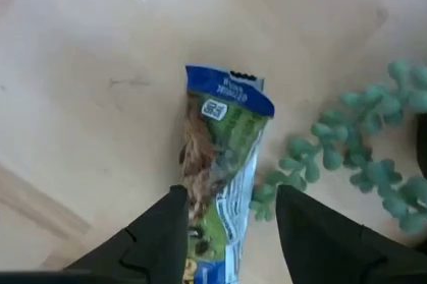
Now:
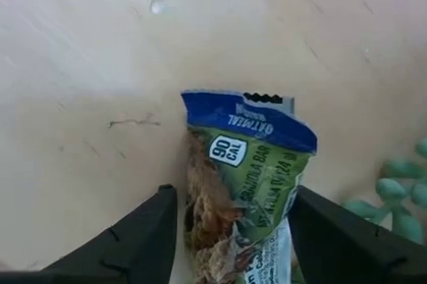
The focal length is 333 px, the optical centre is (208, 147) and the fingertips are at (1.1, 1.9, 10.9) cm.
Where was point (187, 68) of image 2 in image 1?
[168, 42]
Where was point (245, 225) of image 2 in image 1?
[220, 162]
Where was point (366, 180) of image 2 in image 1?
[304, 124]
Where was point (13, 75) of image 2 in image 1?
[38, 47]
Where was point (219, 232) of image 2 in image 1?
[202, 165]
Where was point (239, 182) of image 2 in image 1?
[220, 132]
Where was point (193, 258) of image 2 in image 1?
[182, 181]
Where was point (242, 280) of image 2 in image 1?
[214, 204]
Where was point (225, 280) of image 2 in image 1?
[202, 200]
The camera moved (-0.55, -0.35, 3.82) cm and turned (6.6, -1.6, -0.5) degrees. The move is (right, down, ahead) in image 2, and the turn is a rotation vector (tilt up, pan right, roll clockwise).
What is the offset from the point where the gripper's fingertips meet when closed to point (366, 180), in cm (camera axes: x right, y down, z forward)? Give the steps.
In image 1: (304, 124)
Lens distortion: small
Without the rotation = (304, 124) rotated by (-6.6, 1.6, 0.5) degrees = (314, 163)
Parallax in x = 314 - 366 = -52 px
Pixels from centre = 314 - 208 = 106 px
Depth = (focal length * move right - pixels from centre * move ahead) / parallax = (333 * (-0.55) - 106 * 3.82) / (-52) = (-183.15 - 404.92) / (-52) = -588.07 / (-52) = 11.3 cm
Right of the camera = (x - centre x) * depth / focal length = (366 - 208) * 11.3 / 333 = 5.4 cm
Down from the camera = (y - centre y) * depth / focal length = (180 - 147) * 11.3 / 333 = 1.1 cm
Offset = (right, down, depth) - fingertips = (5.4, 1.1, 11.3) - (1.1, 1.9, 10.9) = (4.3, -0.8, 0.4) cm
Between the fingers? maybe
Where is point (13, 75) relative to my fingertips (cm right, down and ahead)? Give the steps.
In image 1: (38, 47)
Lens distortion: small
Without the rotation = (38, 47) rotated by (-6.6, 1.6, 0.5) degrees = (55, 87)
Parallax in x = 55 - 13 = 42 px
Pixels from centre = 55 - 208 = -153 px
Depth = (focal length * move right - pixels from centre * move ahead) / parallax = (333 * (-0.55) - (-153) * 3.82) / 42 = (-183.15 - (-584.46)) / 42 = 401.31 / 42 = 9.6 cm
Right of the camera = (x - centre x) * depth / focal length = (13 - 208) * 9.6 / 333 = -5.6 cm
Down from the camera = (y - centre y) * depth / focal length = (75 - 147) * 9.6 / 333 = -2.1 cm
Offset = (right, down, depth) - fingertips = (-5.6, -2.1, 9.6) - (1.1, 1.9, 10.9) = (-6.7, -4.0, -1.3) cm
Between the fingers? no
